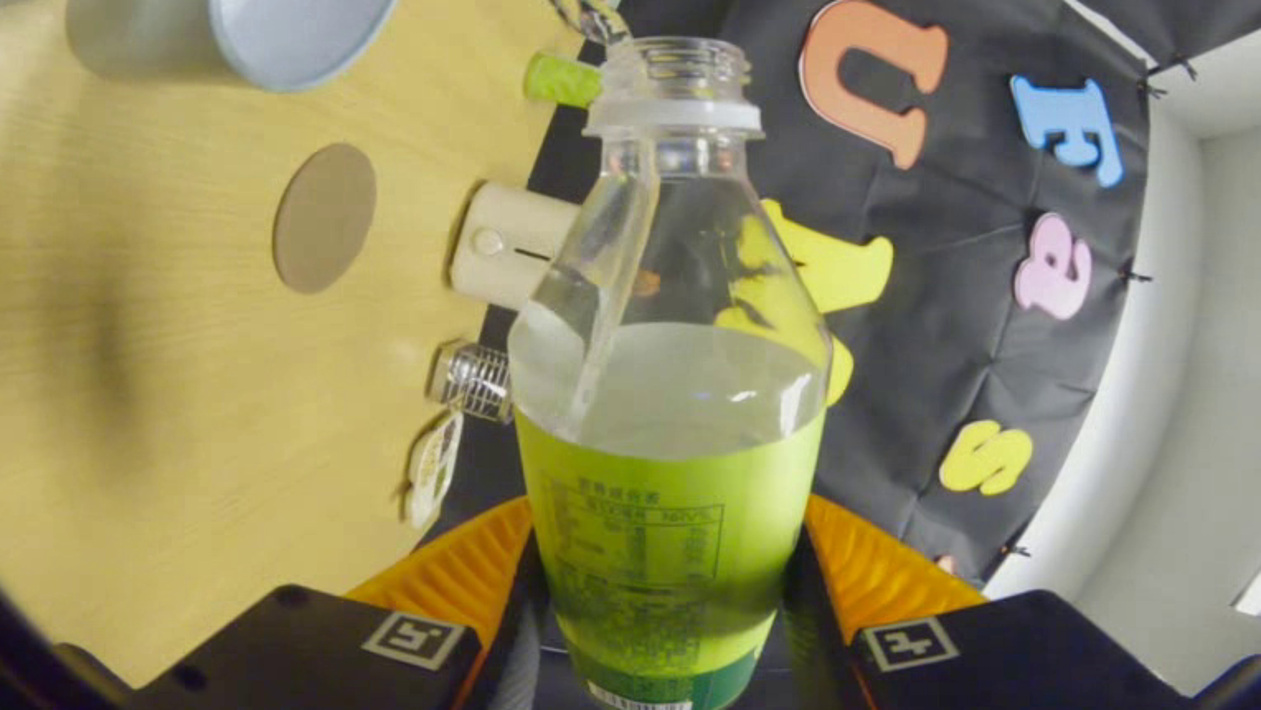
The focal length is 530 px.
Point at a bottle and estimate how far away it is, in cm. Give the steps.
Position in the image: (670, 334)
Opposite edges: (510, 380), (826, 380)
Apparent size = 826 − 510 = 316 px
Real size ≈ 6.0 cm
Depth = focal length × real size ÷ apparent size = 530 × 6.0 ÷ 316 = 10.1 cm
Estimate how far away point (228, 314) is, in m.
0.21
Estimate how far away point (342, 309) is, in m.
0.35
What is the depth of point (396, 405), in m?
0.50
